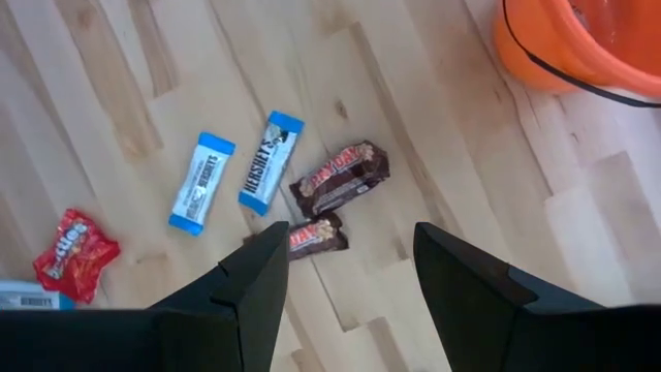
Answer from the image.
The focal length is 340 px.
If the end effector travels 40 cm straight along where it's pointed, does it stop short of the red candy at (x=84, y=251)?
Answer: no
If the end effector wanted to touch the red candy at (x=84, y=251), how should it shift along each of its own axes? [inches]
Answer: left 9.6 in / down 4.6 in / forward 7.0 in
